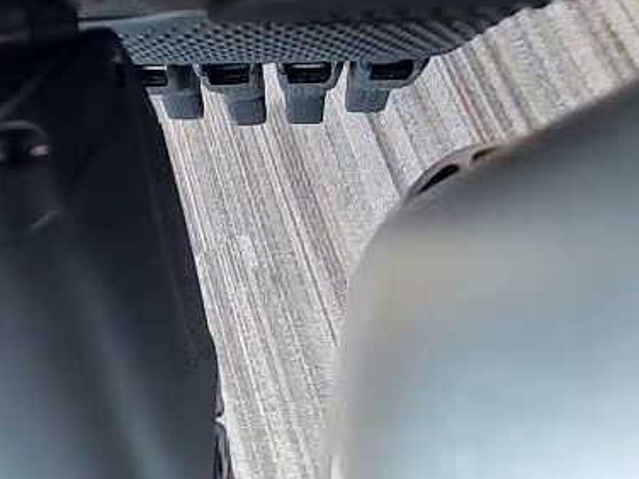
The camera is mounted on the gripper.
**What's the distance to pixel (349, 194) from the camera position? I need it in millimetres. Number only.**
654

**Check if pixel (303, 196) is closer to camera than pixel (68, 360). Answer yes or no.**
no

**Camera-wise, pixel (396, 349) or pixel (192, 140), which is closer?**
pixel (396, 349)

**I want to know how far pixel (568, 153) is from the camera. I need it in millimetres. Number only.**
92

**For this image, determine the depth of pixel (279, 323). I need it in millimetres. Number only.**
675

